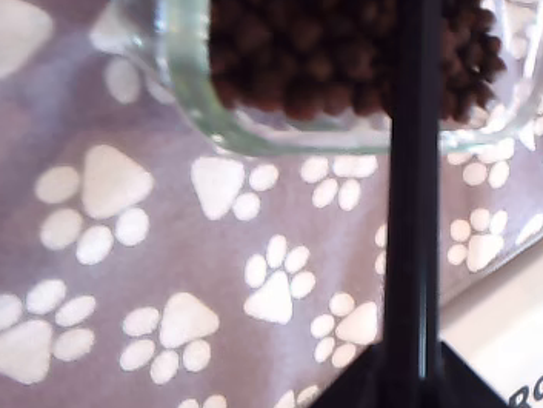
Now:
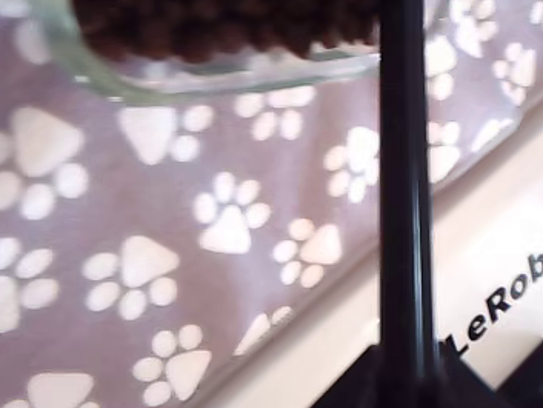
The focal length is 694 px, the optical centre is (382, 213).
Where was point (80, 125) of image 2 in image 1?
[152, 170]
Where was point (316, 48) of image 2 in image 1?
hidden
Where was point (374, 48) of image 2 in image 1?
[461, 124]
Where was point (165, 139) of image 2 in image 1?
[230, 194]
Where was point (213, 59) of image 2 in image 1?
[316, 117]
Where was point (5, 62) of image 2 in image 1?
[90, 97]
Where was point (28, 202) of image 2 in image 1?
[85, 244]
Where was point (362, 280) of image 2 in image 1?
hidden
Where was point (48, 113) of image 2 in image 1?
[123, 154]
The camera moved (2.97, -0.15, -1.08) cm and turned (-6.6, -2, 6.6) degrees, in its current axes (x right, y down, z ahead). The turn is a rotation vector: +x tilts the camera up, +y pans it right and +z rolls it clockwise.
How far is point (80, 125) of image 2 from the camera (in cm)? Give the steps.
In image 1: (152, 170)
Lens distortion: small
Corrected for the turn = (152, 170) rotated by (6.6, 2, -6.6) degrees = (168, 115)
Shift in x = 168 − 80 = 88 px
Pixels from centre = 168 − 382 = -214 px
Depth = (focal length × move right − pixels from centre × move ahead) ÷ shift = (694 × 2.97 − (-214) × (-1.08)) ÷ 88 = (2061.18 − 231.12) ÷ 88 = 1830.06 ÷ 88 = 20.8 cm
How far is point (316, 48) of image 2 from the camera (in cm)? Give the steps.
In image 1: hidden, so can't triangulate
Depth by eye ≈ 19.5 cm
